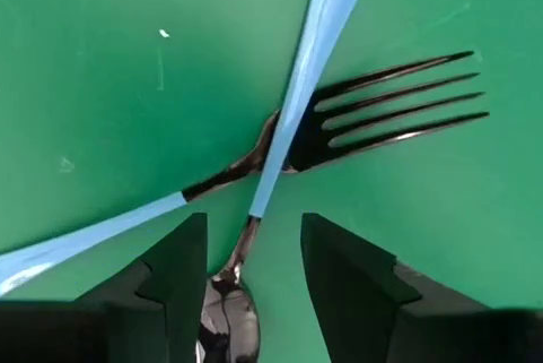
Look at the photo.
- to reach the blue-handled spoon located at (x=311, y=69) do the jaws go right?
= Yes
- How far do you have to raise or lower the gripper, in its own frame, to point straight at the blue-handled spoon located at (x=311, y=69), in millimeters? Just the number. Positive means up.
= 41
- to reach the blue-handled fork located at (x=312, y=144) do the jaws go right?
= Yes
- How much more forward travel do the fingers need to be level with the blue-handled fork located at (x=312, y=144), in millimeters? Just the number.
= 26
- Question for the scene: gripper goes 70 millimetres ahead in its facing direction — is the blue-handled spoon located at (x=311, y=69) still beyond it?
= No
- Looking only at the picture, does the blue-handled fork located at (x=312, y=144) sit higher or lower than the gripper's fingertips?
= Higher
